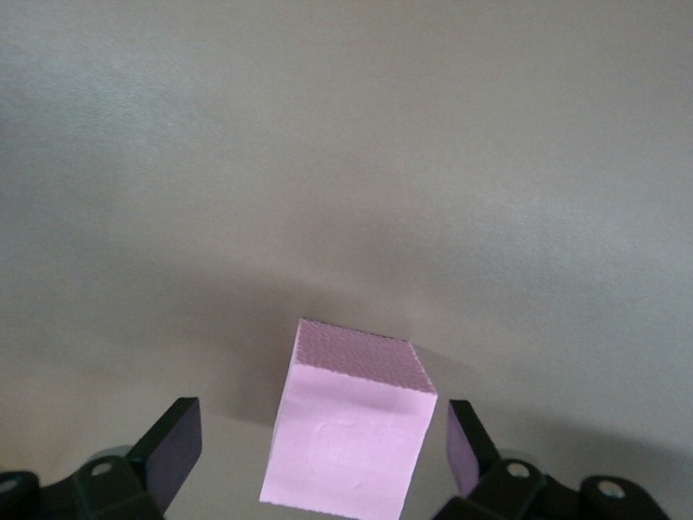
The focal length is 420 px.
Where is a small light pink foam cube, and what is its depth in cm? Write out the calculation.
Location: (360, 395)
Edges: (279, 409), (422, 440)
Apparent size = sqrt((422 - 279)**2 + (440 - 409)**2) = 146 px
True size ~ 5.9 cm
Depth = focal length * true size / apparent size = 420 * 5.9 / 146 = 17.0 cm
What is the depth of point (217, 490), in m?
0.236
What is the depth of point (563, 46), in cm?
20.0
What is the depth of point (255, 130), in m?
0.200
